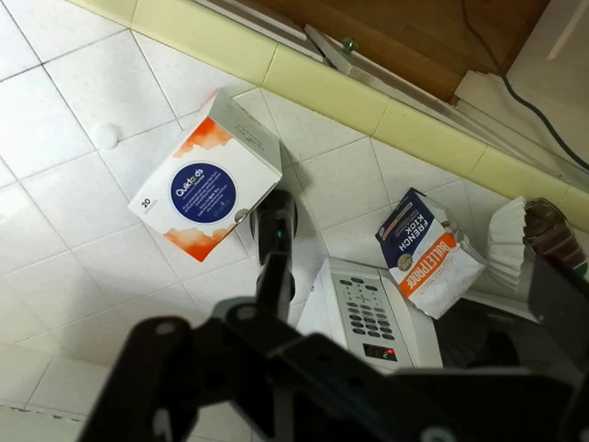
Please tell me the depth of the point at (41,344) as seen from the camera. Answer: approximately 68.1 cm
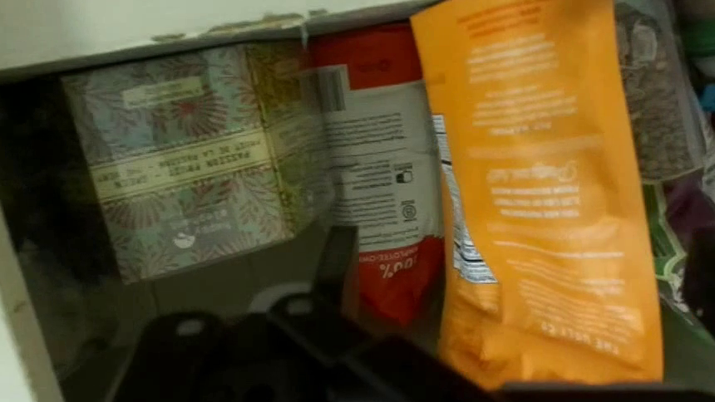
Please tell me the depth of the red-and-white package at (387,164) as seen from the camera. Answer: approximately 36.5 cm
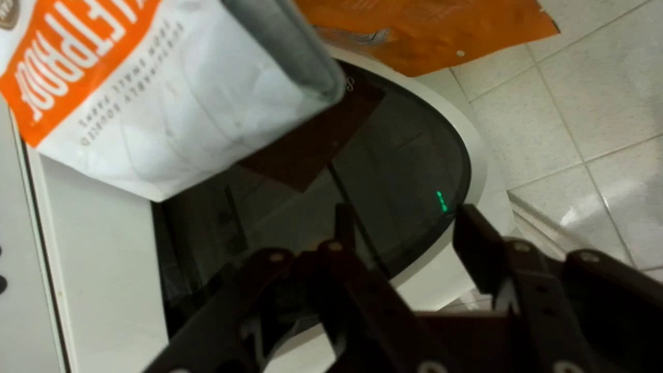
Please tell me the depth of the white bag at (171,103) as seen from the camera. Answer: approximately 8.8 cm
